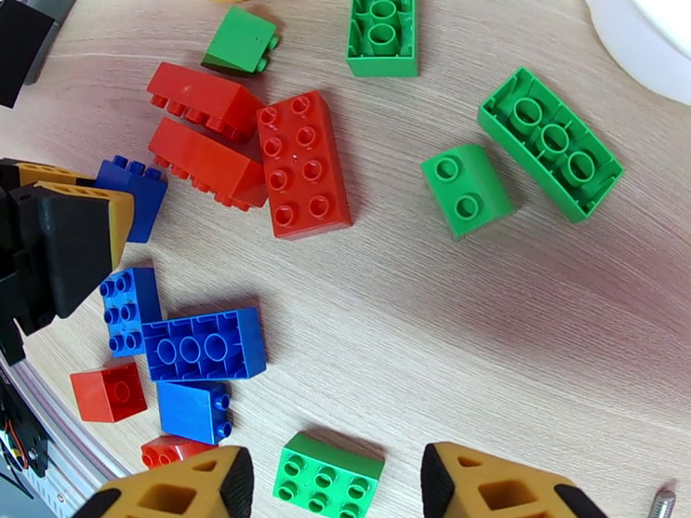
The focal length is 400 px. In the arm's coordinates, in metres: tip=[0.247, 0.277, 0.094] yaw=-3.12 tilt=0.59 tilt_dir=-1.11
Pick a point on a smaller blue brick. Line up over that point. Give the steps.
Smaller blue brick: pixel (193, 409)
Going straight down, the gripper lands at: (388, 384)
Gap right in the image ≈ -0.098 m
Gap up in the image ≈ -0.019 m
Image right, in the arm's axes = (cos(yaw), sin(yaw)) = (cos(-3.12), sin(-3.12)) = (-1.000, -0.022)
Image up, in the arm's axes = (-sin(yaw), cos(yaw)) = (0.022, -1.000)
Move = gap right · image right + gap up · image up = -0.098 · (-1.000, -0.022) + (-0.019) · (0.022, -1.000) = (0.098, 0.021) m
New position = tip + move = (0.247, 0.277) + (0.098, 0.021) = (0.345, 0.298) m
Distance to move = √(0.098² + 0.021²) = 0.100 m
Lined up to begin with (within 0.02 m)? 0.100 ≥ 0.02, so no
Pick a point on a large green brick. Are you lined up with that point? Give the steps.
Large green brick: pixel (327, 480)
Going straight down, the gripper lands at: (388, 384)
Gap right in the image ≈ -0.025 m
Gap up in the image ≈ -0.045 m
Image right, in the arm's axes = (cos(yaw), sin(yaw)) = (cos(-3.12), sin(-3.12)) = (-1.000, -0.022)
Image up, in the arm's axes = (-sin(yaw), cos(yaw)) = (0.022, -1.000)
Move = gap right · image right + gap up · image up = -0.025 · (-1.000, -0.022) + (-0.045) · (0.022, -1.000) = (0.024, 0.046) m
New position = tip + move = (0.247, 0.277) + (0.024, 0.046) = (0.271, 0.323) m
Distance to move = √(0.024² + 0.046²) = 0.052 m
Lined up (within 0.02 m)? 0.052 ≥ 0.02, so no
